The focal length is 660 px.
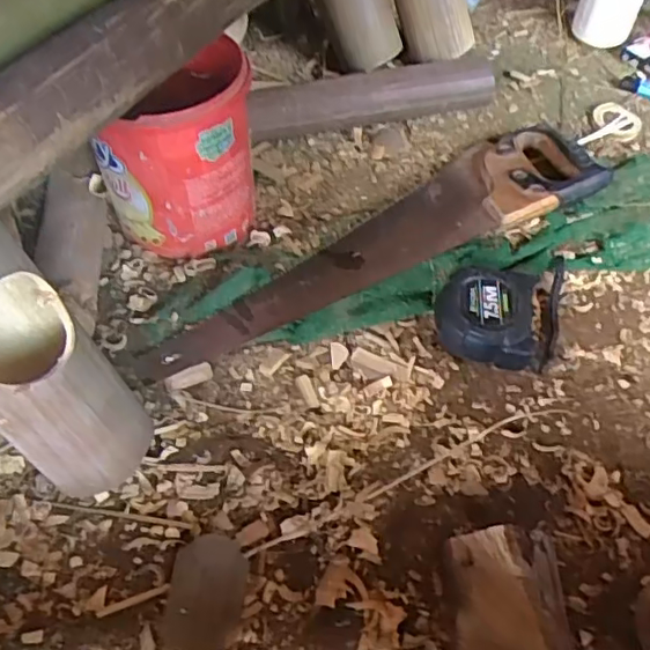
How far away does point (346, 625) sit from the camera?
1.399 ft

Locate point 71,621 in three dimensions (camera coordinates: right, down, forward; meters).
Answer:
(-0.161, 0.188, 0.422)

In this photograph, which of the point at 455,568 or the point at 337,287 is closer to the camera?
the point at 455,568

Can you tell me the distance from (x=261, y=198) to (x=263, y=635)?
0.402 metres

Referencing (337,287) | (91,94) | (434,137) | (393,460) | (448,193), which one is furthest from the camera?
(434,137)

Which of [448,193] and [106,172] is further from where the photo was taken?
[448,193]

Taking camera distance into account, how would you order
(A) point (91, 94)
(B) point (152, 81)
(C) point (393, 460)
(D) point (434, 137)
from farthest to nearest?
(D) point (434, 137) > (C) point (393, 460) > (B) point (152, 81) > (A) point (91, 94)

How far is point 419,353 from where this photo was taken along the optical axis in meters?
0.565

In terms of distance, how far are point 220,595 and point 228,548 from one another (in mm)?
30

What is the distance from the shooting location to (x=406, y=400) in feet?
1.754

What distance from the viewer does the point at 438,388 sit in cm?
54.5

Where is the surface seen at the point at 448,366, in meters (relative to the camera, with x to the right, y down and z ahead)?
(0.103, 0.034, 0.557)

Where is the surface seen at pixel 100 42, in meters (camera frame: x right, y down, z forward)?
(-0.140, -0.176, 0.414)

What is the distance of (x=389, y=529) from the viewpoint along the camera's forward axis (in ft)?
1.545

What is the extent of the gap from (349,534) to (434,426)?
0.115 m

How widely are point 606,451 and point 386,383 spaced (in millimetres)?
179

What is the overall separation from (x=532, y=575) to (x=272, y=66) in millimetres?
624

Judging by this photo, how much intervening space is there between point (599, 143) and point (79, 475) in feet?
2.100

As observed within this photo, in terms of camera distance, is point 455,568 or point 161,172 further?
point 161,172

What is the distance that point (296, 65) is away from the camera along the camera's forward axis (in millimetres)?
802

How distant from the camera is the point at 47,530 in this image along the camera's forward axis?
1.495 feet

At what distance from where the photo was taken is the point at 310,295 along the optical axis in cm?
55.6

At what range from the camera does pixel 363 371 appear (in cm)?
54.6
